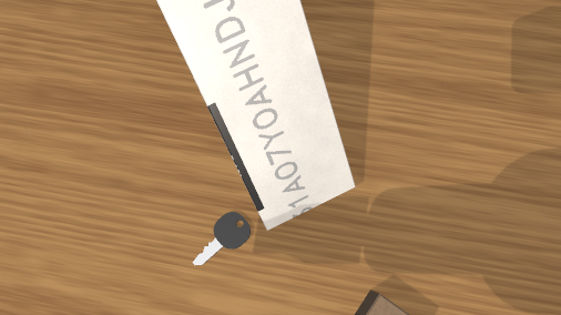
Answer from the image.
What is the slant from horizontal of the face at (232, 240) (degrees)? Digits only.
0

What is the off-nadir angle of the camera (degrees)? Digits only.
13

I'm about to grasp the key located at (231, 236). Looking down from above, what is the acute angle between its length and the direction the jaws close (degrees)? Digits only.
40

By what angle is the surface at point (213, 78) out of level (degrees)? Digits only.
45

